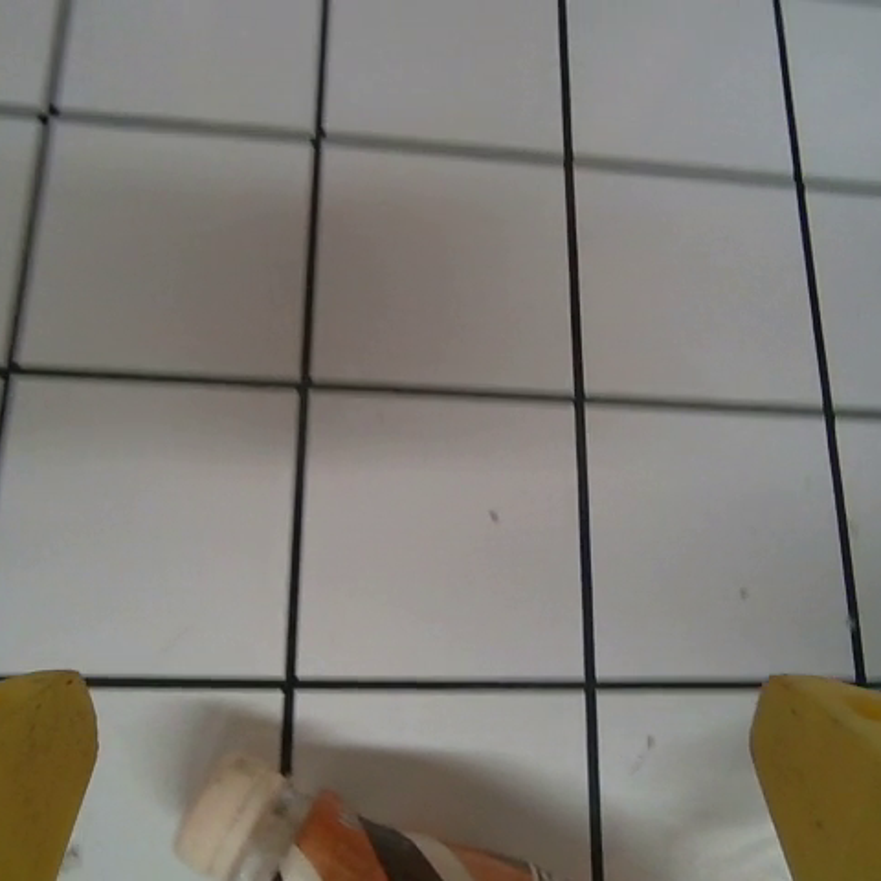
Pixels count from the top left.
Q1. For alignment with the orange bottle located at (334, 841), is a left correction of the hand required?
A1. yep

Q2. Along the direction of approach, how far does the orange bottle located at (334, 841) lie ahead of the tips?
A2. About 0.055 metres.

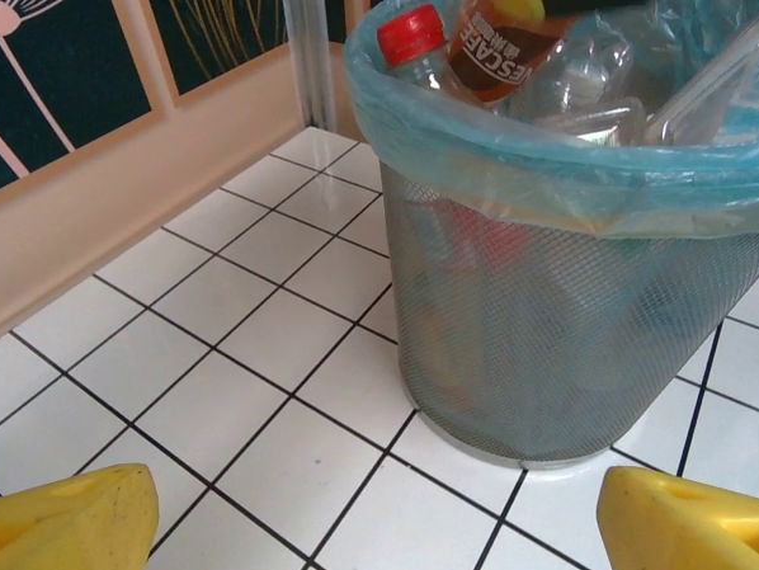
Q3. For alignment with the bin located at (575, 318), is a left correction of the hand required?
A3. nope

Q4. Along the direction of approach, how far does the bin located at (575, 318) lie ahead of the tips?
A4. About 0.144 metres.

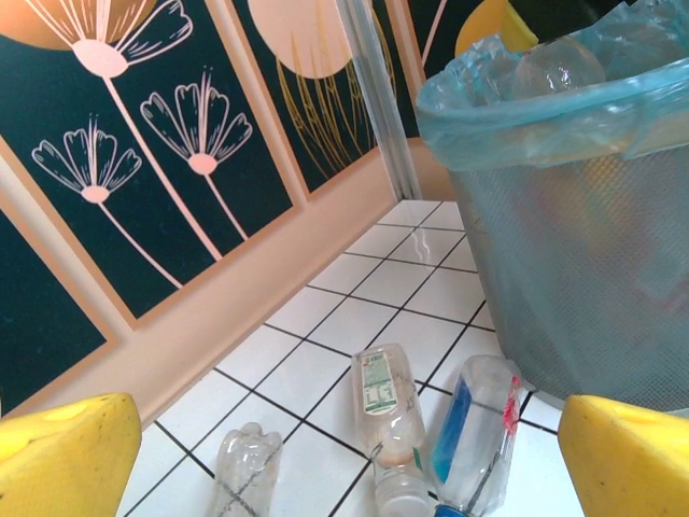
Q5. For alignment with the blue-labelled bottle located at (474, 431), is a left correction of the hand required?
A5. nope

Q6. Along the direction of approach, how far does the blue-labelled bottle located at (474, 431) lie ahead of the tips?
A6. About 0.203 metres.

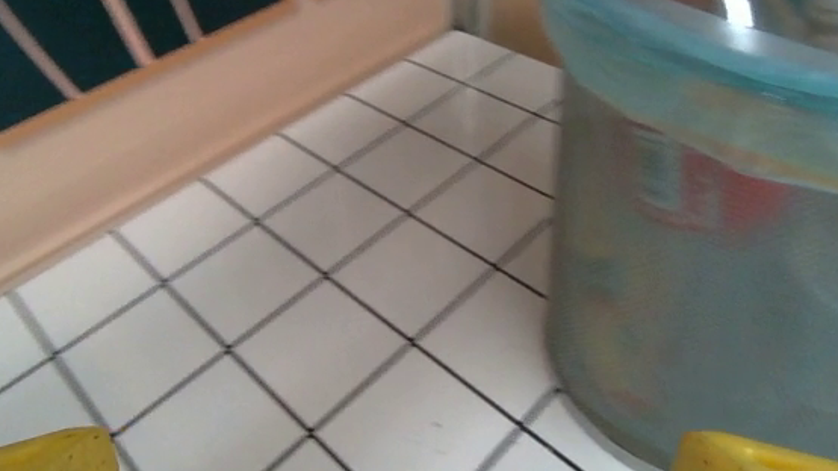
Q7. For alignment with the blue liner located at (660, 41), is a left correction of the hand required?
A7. nope

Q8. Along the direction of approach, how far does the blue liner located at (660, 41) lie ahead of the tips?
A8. About 0.118 metres.

